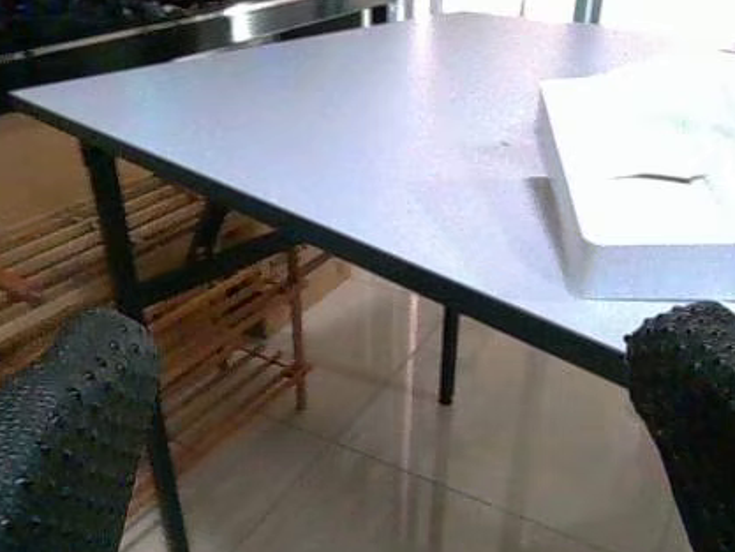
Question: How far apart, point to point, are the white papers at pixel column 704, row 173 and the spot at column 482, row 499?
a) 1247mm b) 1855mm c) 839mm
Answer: c)

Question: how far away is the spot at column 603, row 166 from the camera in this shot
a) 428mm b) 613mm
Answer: a)

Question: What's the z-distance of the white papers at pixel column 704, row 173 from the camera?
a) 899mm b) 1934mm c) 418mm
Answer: c)

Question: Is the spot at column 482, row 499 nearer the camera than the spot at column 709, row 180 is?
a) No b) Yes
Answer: a)

